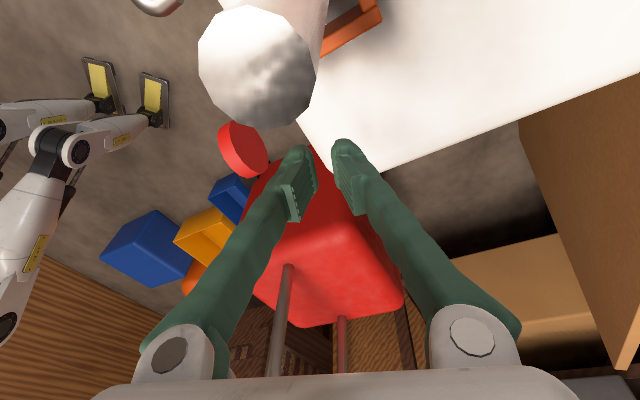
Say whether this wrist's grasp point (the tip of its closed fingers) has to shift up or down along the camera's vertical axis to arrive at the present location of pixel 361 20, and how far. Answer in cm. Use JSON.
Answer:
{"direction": "up", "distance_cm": 9.2}

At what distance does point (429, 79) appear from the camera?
0.240 metres

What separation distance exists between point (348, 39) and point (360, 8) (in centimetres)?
2.8

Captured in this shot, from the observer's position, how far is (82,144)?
28.71 inches

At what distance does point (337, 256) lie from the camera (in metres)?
0.783

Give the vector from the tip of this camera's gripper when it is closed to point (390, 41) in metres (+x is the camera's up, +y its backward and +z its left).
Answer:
(0.105, -0.047, -0.054)

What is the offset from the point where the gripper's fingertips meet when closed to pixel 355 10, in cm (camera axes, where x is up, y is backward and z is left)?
(11.1, -1.9, -2.2)

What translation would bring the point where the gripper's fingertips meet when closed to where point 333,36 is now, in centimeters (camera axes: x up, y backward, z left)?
(8.6, -0.7, -0.6)

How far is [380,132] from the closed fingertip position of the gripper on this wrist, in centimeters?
12.5

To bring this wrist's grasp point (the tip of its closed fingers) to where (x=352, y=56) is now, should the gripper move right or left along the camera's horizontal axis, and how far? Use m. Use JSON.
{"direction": "right", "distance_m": 0.024}

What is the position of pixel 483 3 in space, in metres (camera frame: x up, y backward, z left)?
(0.144, -0.203, -0.120)

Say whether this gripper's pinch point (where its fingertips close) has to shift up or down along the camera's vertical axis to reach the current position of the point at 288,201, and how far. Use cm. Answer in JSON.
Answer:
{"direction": "down", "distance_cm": 2.3}

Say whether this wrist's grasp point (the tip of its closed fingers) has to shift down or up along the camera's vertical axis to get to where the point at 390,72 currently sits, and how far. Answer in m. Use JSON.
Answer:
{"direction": "up", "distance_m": 0.088}

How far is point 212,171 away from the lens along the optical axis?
1396mm

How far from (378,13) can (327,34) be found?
3.5cm

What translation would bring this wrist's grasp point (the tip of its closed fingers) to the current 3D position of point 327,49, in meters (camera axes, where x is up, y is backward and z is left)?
(0.080, -0.012, -0.002)

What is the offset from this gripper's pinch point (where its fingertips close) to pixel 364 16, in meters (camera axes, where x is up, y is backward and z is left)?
(0.093, 0.001, -0.025)

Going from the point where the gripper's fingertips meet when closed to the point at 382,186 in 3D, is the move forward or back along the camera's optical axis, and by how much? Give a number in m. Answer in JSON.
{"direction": "back", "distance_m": 0.050}

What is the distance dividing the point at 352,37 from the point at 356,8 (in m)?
0.034

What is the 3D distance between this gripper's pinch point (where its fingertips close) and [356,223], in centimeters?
60.4
